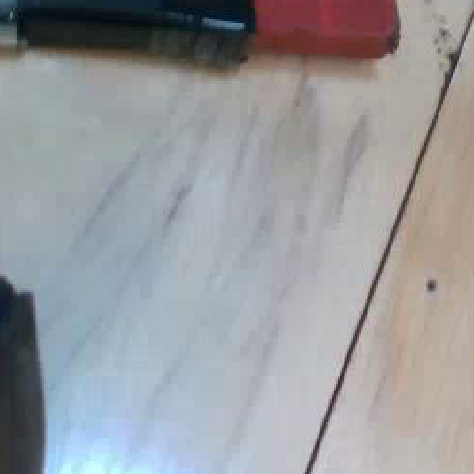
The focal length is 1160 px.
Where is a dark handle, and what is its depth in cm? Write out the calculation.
Location: (179, 10)
Edge pixels: (18, 12), (254, 12)
Size in pixels = 254 - 18 = 236 px
Real size ≈ 7.0 cm
Depth = focal length · real size / size in pixels = 1160 · 7.0 / 236 = 34.4 cm
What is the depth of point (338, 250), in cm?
34.9
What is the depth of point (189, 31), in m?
0.346
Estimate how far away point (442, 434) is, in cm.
32.9
